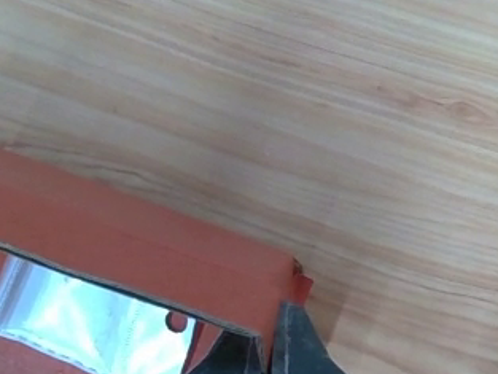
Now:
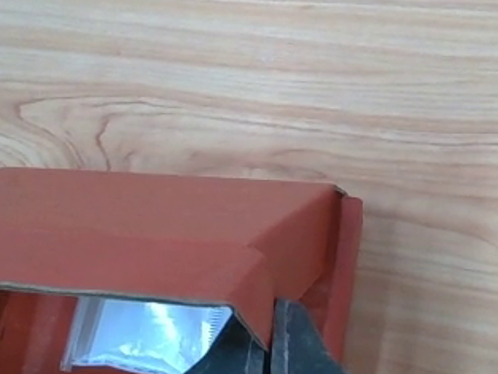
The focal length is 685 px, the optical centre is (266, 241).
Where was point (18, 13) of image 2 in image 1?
[9, 35]
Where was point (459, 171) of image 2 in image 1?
[444, 320]
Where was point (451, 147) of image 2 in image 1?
[441, 293]
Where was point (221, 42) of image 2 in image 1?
[227, 124]
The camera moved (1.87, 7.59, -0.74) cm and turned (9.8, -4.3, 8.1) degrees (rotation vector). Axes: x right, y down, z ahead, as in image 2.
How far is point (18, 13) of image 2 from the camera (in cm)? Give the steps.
Match in image 1: (9, 35)
Lens distortion: small
Without the rotation = (9, 35) rotated by (-9.8, 4.3, -8.1) degrees = (56, 193)
Shift in y = 193 - 13 = 180 px
Pixels from centre = 193 - 241 = -48 px
Depth = (focal length * move down - pixels from centre * move ahead) / shift = (685 * 7.59 - (-48) * (-0.74)) / 180 = (5199.15 - 35.52) / 180 = 5163.63 / 180 = 28.7 cm
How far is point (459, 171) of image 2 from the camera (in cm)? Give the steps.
Match in image 1: (444, 320)
Lens distortion: small
Without the rotation = (444, 320) rotated by (-9.8, 4.3, -8.1) degrees = (525, 414)
Shift in y = 414 - 171 = 243 px
Pixels from centre = 414 - 241 = 173 px
Depth = (focal length * move down - pixels from centre * move ahead) / shift = (685 * 7.59 - 173 * (-0.74)) / 243 = (5199.15 - (-128.02)) / 243 = 5327.17 / 243 = 21.9 cm
